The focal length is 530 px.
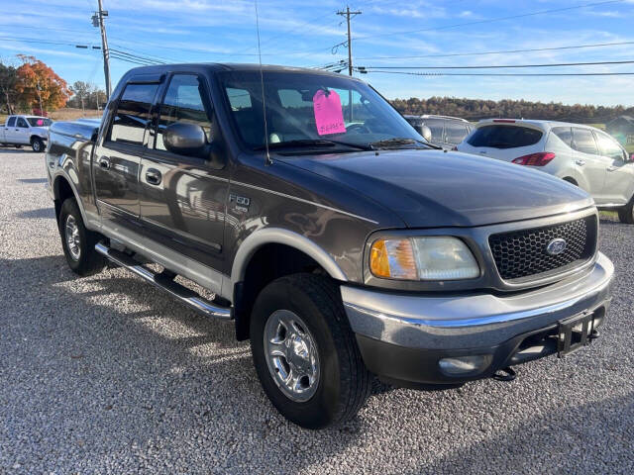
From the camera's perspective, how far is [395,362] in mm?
2365

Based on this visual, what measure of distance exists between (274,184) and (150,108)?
1779 mm

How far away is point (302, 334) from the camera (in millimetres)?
2787

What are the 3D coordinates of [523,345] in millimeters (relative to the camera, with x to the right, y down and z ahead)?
(967, 508, 2498)

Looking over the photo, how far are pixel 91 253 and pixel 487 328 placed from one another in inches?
168

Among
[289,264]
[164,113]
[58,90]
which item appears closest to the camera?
[289,264]

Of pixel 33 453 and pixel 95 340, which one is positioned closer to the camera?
pixel 33 453

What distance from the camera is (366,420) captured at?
302 cm

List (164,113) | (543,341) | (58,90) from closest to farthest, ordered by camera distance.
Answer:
(543,341) → (164,113) → (58,90)

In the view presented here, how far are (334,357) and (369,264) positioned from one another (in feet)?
1.61

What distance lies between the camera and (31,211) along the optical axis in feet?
30.7

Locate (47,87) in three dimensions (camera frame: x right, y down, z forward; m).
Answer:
(-35.33, -19.64, 69.81)

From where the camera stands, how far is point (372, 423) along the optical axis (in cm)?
299

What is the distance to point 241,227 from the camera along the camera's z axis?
3012mm

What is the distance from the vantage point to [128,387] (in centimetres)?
333

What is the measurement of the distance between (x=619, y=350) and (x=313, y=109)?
2852 millimetres

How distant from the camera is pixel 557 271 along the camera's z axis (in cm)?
272

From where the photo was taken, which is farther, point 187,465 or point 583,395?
point 583,395

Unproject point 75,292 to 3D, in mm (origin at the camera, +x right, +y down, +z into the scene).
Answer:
(-2321, 529, 5133)

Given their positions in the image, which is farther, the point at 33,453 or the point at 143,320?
the point at 143,320

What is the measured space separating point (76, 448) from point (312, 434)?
3.96 feet

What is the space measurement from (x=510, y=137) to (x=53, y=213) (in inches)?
305

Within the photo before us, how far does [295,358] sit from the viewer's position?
2848 millimetres
